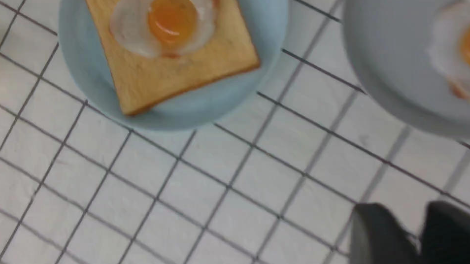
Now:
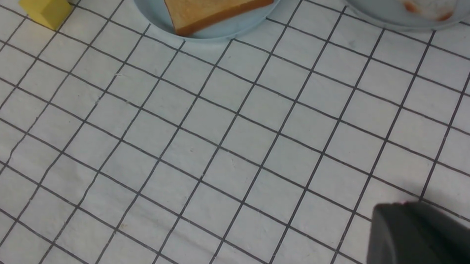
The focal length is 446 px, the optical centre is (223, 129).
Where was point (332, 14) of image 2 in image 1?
[342, 89]
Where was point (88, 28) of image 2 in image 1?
[14, 90]
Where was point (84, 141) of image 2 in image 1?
[21, 248]
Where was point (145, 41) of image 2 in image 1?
[88, 114]
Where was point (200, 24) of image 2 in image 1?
[159, 101]
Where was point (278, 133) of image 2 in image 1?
[255, 258]
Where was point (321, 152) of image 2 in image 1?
out of view
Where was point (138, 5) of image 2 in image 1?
[71, 70]
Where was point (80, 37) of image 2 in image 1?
[5, 102]
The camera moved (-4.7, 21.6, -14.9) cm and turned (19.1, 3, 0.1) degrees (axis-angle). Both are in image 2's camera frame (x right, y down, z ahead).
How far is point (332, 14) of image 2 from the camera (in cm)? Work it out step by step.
Match in image 1: (342, 89)
Lens distortion: small
Without the rotation = (342, 89) rotated by (-19.1, -3, -0.1) degrees = (320, 239)
Shift in y = 239 − 14 = 225 px
Pixels from centre = 239 − 129 = 110 px
Depth = (focal length × move down − pixels from centre × move ahead) / shift = (446 × 21.6 − 110 × (-14.9)) / 225 = (9633.6 − (-1639)) / 225 = 11272.6 / 225 = 50.1 cm
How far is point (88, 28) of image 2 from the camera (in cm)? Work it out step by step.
Match in image 1: (14, 90)
Lens distortion: small
Without the rotation = (14, 90) rotated by (-19.1, -3, -0.1) degrees = (-22, 242)
Shift in y = 242 − 28 = 214 px
Pixels from centre = 242 − 129 = 113 px
Depth = (focal length × move down − pixels from centre × move ahead) / shift = (446 × 21.6 − 113 × (-14.9)) / 214 = (9633.6 − (-1683.7)) / 214 = 11317.3 / 214 = 52.9 cm
